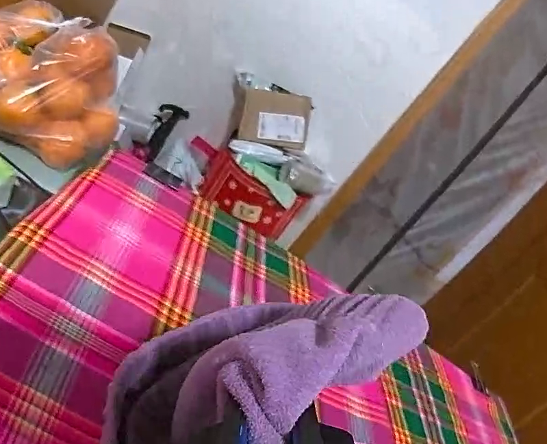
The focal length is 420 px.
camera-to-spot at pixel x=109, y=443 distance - 13.3 cm
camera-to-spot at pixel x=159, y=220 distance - 44.2 cm
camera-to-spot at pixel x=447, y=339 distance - 167.1 cm
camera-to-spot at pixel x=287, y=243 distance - 152.0 cm
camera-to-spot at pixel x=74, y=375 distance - 24.1 cm
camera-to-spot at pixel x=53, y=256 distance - 31.0 cm
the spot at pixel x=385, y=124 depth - 131.5 cm
